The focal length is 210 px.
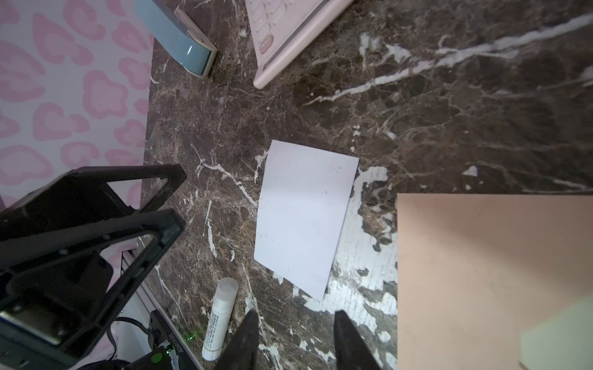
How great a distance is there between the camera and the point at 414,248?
14.7 cm

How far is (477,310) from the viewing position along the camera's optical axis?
0.13 meters

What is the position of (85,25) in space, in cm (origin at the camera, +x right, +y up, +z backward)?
(-40.4, 28.9, -40.0)

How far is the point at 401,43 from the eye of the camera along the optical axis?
152mm

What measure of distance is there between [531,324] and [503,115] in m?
0.11

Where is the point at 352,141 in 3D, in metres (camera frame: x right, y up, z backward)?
(0.048, 0.035, -0.175)

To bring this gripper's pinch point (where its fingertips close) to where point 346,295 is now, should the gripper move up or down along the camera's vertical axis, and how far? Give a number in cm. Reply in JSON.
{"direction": "down", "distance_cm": 3.8}

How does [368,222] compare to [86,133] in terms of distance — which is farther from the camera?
[86,133]

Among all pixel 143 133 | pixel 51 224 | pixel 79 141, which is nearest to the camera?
pixel 51 224

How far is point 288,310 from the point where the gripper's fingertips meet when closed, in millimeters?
141

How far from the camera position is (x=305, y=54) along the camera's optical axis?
0.20 metres

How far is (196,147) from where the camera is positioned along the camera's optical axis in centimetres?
32.1

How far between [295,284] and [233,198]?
0.13 metres

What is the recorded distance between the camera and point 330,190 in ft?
0.60

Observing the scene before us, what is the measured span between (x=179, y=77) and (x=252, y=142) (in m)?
0.22

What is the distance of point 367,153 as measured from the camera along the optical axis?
6.58 inches

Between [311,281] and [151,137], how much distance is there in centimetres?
42.7

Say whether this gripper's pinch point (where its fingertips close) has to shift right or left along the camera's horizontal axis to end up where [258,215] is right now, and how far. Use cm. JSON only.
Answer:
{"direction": "left", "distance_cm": 4.1}

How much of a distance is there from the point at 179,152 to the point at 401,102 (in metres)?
0.34

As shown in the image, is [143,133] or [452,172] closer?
[452,172]

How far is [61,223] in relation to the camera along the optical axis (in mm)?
139

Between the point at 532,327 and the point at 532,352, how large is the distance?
0.043 ft

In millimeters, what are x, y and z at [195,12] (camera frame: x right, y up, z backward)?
(-154, 253, -324)

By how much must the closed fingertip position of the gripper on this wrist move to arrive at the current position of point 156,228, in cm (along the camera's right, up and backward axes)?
(-7.6, 2.8, -2.2)

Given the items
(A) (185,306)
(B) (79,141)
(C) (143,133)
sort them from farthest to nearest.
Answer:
1. (C) (143,133)
2. (B) (79,141)
3. (A) (185,306)

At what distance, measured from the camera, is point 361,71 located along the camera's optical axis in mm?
169
